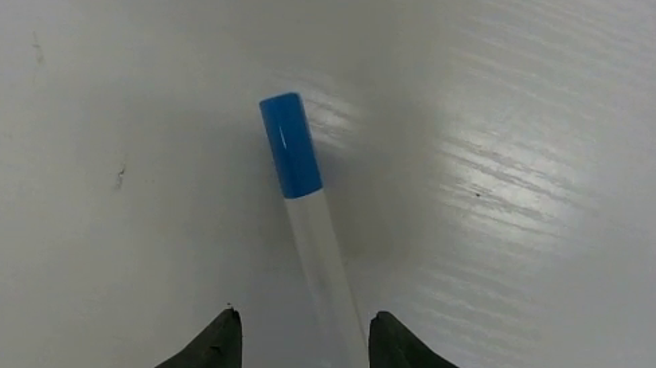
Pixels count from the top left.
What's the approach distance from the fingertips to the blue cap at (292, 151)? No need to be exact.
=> 0.04m along the approach axis.
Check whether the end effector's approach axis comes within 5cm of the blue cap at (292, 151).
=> Yes
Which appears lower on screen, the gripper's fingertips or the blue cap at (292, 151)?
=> In the camera image, the gripper's fingertips appear lower than the blue cap at (292, 151).
